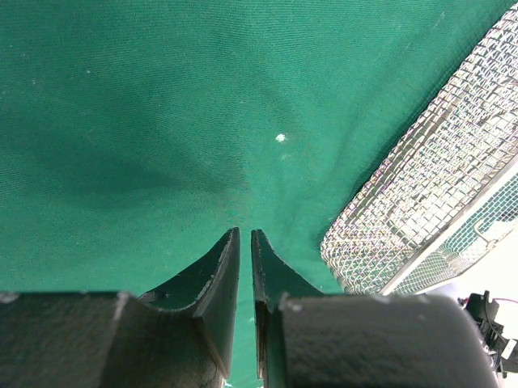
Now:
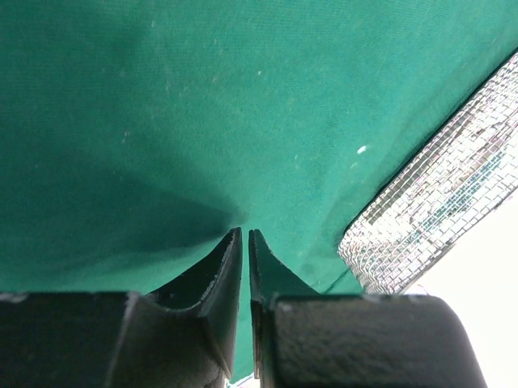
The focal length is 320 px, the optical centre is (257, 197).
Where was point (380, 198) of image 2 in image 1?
[357, 198]
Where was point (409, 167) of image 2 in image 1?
[384, 164]
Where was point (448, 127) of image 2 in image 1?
[422, 117]
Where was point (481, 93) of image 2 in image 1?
[454, 77]
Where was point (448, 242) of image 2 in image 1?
[422, 243]
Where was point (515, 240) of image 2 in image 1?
out of view
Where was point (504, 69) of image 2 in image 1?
[477, 48]
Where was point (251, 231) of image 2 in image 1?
on the gripper
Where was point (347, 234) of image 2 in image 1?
[327, 237]
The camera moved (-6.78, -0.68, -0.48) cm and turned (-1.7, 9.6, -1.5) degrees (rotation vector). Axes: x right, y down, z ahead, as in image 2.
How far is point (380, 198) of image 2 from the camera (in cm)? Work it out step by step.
In image 1: (357, 198)
Lens distortion: small
Corrected for the turn = (357, 198) rotated by (1.7, -9.6, 1.5) degrees = (301, 190)
Disparity in x = 301 − 380 = -79 px
Pixels from centre = 301 − 257 = 44 px
Depth = (focal length × move right − pixels from centre × move ahead) / disparity = (320 × (-6.78) − 44 × (-0.48)) / (-79) = (-2169.6 − (-21.12)) / (-79) = -2148.48 / (-79) = 27.2 cm
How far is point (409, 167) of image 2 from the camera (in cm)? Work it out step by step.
In image 1: (384, 164)
Lens distortion: small
Corrected for the turn = (384, 164) rotated by (1.7, -9.6, 1.5) degrees = (326, 159)
Disparity in x = 326 − 409 = -83 px
Pixels from centre = 326 − 257 = 69 px
Depth = (focal length × move right − pixels from centre × move ahead) / disparity = (320 × (-6.78) − 69 × (-0.48)) / (-83) = (-2169.6 − (-33.12)) / (-83) = -2136.48 / (-83) = 25.7 cm
